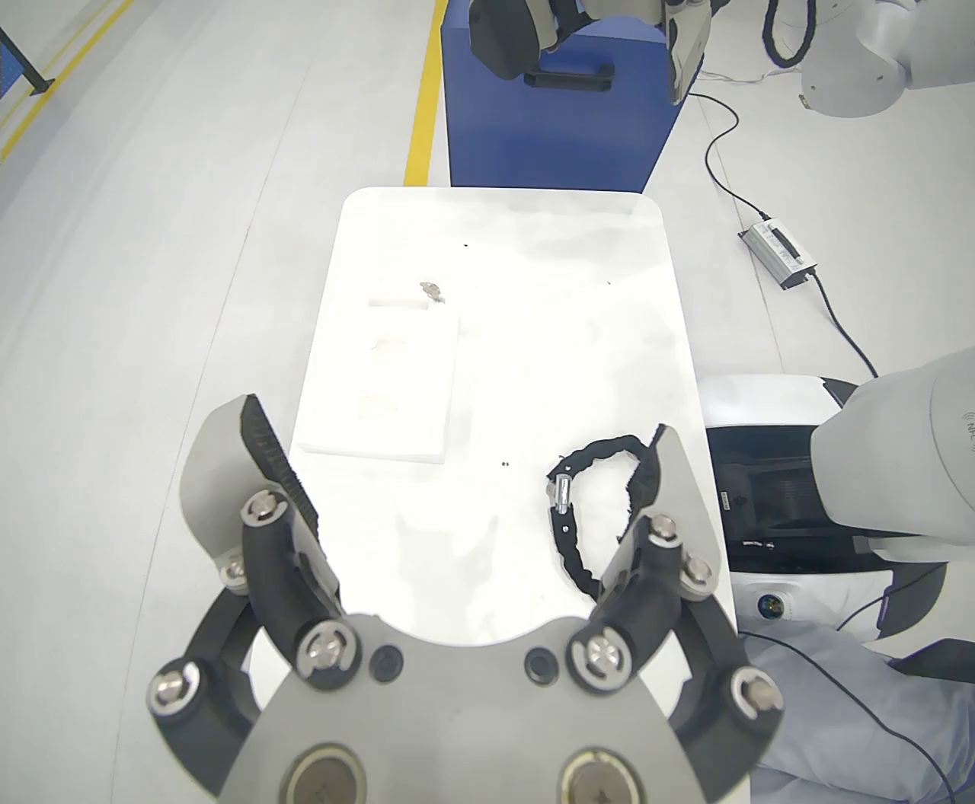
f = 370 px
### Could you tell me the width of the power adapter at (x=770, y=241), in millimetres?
152 mm

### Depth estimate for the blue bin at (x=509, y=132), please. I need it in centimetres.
65.7 cm

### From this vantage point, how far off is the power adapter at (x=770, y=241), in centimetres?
132.9 cm

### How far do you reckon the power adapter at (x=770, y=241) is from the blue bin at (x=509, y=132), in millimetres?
1282 mm

